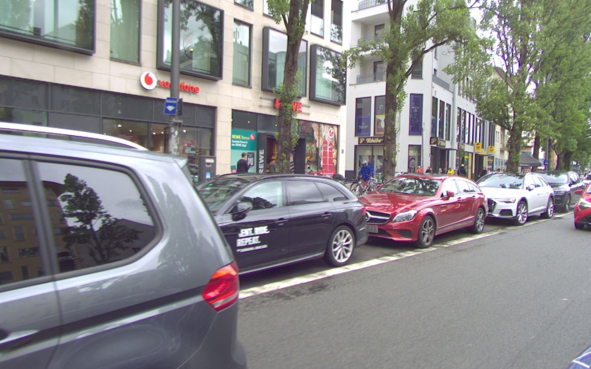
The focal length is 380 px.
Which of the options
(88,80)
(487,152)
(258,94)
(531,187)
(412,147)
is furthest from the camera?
(487,152)

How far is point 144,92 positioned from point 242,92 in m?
5.16

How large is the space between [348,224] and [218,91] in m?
13.1

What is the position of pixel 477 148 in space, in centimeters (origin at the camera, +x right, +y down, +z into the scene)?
(2144, -415, 4621)

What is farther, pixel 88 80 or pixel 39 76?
pixel 88 80

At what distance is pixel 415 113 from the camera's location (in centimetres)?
3365

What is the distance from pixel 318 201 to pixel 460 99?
39.0 m

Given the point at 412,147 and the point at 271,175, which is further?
the point at 412,147

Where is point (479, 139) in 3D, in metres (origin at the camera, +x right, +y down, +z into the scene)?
(22.77, -5.43, 48.58)

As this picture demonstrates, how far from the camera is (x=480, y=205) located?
31.4 ft

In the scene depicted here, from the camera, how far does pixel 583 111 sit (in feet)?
111

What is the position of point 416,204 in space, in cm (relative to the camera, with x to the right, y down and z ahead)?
(239, 39, 775)

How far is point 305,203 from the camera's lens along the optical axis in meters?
5.45

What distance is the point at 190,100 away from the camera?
1680 cm

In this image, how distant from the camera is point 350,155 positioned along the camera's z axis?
121 ft

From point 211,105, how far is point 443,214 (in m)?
12.6

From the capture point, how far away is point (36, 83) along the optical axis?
12.6 m

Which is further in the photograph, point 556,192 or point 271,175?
point 556,192

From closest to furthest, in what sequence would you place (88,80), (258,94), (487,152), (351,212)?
1. (351,212)
2. (88,80)
3. (258,94)
4. (487,152)

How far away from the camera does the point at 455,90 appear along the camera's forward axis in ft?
129

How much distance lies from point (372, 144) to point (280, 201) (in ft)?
105

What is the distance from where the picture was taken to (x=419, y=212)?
755 centimetres

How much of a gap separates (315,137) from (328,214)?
57.7 feet
